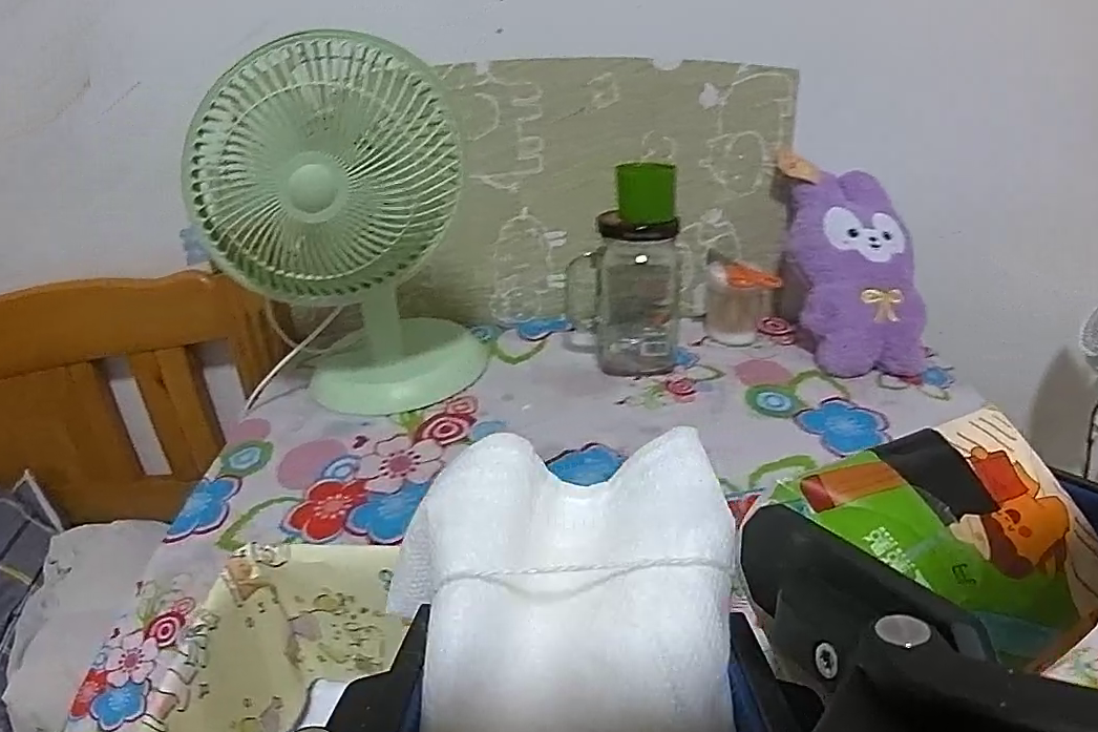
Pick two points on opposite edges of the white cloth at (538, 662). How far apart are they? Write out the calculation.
Physical span ≈ 4.6 cm
Edge pixels: (425, 666), (726, 656)
Span in pixels = √((726 − 425)² + (666 − 656)²) = 301 px
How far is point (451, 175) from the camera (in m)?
0.43
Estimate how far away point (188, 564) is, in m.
0.39
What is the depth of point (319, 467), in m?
0.48
